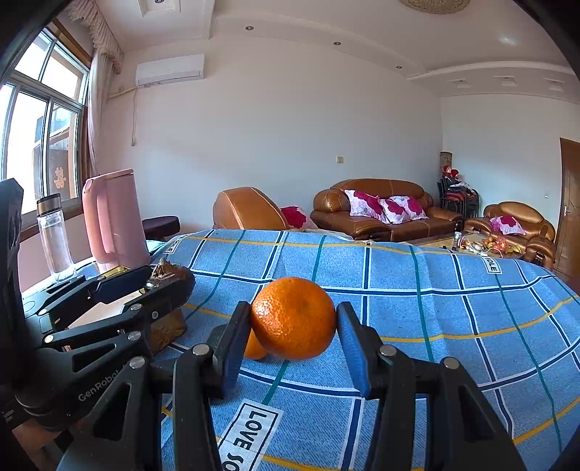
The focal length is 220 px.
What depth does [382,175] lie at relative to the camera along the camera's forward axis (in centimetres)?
299.9

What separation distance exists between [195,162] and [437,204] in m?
3.960

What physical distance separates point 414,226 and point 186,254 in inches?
96.37

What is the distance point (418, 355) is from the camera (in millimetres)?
190

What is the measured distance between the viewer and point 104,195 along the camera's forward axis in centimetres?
29.4

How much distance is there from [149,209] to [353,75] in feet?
10.495

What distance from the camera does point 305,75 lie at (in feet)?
7.133

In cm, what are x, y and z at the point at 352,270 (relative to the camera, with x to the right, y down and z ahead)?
(8.7, 3.1, 31.7)

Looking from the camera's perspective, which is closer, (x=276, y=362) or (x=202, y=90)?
(x=276, y=362)

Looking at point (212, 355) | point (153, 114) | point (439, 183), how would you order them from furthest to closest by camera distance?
point (439, 183)
point (153, 114)
point (212, 355)

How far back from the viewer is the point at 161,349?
0.683ft

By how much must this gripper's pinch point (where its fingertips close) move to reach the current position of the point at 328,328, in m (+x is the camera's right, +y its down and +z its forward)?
(0.016, 0.002, -0.025)

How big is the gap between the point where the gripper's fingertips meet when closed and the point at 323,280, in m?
0.195

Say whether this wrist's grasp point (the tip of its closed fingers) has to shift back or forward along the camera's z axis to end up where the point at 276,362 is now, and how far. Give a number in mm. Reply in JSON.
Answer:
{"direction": "forward", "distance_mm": 75}

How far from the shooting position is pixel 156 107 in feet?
5.649

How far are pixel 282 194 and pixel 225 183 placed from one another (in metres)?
0.689

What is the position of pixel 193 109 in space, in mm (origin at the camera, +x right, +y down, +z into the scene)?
(-1083, -1528, 1897)

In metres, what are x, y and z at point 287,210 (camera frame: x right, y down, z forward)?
(-0.049, -0.369, 2.085)

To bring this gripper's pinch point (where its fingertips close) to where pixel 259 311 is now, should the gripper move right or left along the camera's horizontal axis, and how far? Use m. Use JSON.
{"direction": "left", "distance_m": 0.018}

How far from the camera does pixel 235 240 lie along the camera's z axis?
1.342 ft

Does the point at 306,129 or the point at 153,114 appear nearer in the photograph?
the point at 153,114

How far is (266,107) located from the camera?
218.1cm

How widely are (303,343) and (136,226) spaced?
45.7 centimetres

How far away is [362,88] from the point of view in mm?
2474

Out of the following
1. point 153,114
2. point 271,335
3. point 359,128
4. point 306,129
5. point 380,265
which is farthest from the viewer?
point 359,128

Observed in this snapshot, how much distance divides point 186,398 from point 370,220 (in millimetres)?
2248

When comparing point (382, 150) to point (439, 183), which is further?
point (439, 183)
